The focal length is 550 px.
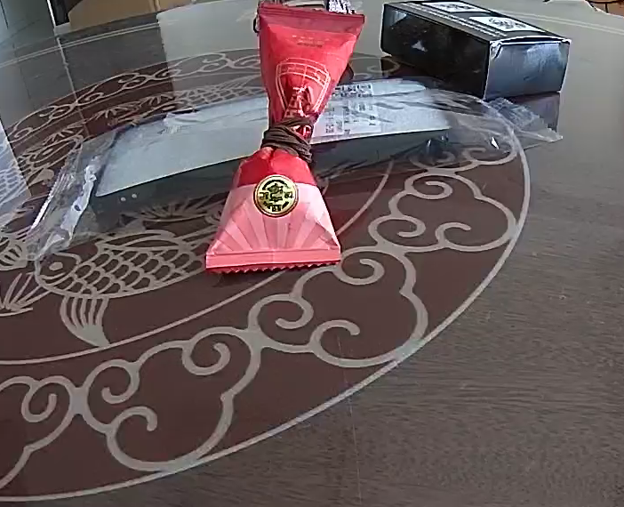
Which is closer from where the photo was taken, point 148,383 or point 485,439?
point 485,439

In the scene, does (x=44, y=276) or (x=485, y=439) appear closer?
(x=485, y=439)

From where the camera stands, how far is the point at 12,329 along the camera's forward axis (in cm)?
18.9

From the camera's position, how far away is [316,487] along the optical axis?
4.85 inches

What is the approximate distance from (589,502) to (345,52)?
185 millimetres

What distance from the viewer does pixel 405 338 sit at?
0.513 ft

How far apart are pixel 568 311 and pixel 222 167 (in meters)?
0.15

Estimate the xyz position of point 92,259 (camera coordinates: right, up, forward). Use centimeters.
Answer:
(-9.0, 0.2, 21.3)

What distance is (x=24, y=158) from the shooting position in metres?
0.32

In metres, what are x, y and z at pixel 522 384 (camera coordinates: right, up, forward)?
(0.057, -0.034, 0.138)

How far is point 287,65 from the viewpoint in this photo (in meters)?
0.21

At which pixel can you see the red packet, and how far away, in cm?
[284,157], 19.3 cm

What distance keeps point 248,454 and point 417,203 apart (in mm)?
118

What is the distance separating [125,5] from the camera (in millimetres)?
2664

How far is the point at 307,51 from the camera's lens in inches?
8.24

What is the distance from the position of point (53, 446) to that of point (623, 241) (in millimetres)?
206

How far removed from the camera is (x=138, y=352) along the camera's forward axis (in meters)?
0.17
